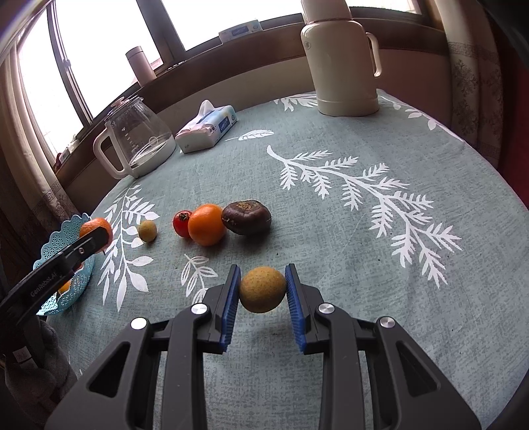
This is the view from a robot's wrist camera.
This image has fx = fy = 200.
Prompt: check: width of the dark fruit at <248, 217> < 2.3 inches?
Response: yep

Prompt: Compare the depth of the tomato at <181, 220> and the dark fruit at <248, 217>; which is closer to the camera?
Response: dark fruit

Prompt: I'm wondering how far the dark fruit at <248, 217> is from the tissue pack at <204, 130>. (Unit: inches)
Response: 10.8

